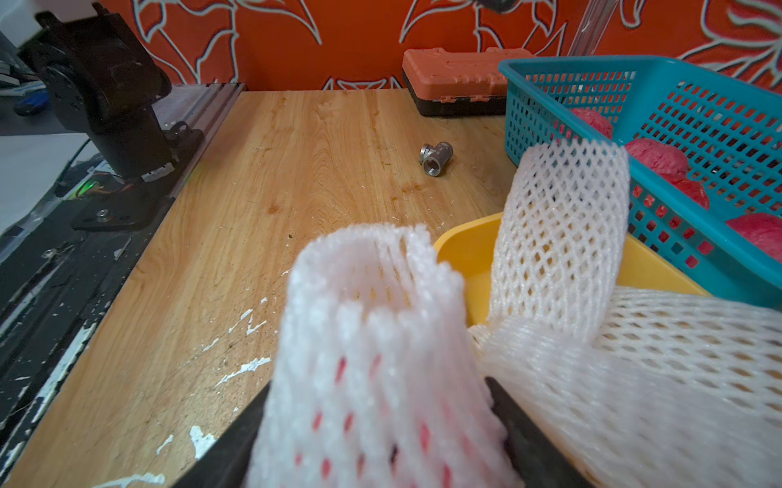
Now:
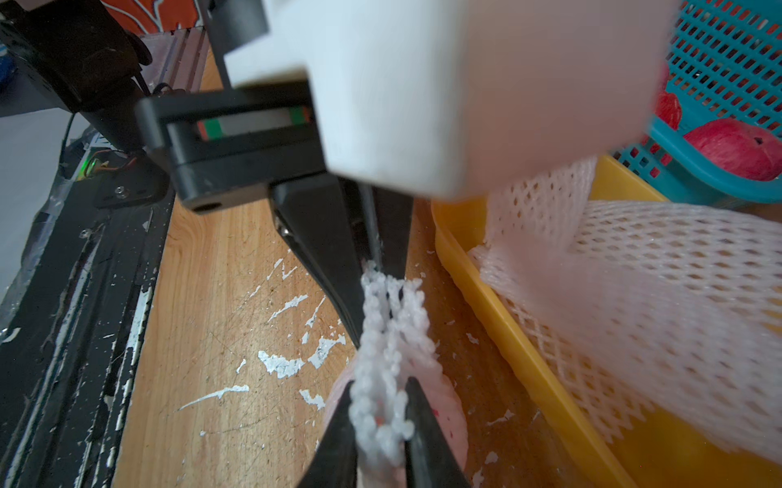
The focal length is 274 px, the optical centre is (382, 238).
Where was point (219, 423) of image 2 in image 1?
out of view
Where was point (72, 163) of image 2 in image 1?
[70, 183]
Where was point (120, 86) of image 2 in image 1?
[137, 113]
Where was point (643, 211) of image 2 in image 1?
[687, 306]
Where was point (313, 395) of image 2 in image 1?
out of view
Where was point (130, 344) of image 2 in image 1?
[42, 393]
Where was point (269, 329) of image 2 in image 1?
[213, 397]
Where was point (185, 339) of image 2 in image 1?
[109, 396]
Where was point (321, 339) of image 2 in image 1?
hidden
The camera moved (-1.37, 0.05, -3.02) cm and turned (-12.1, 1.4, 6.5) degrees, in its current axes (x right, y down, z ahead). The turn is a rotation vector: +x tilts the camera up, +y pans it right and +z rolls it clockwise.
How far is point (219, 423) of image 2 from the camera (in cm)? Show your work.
Match in image 1: out of view, so can't triangulate
Depth by eye ≈ 20.1 cm
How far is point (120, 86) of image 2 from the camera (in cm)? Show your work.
Match in image 1: (137, 113)
Lens distortion: small, but non-square pixels can throw off triangulation
Depth by eye ≈ 28.7 cm
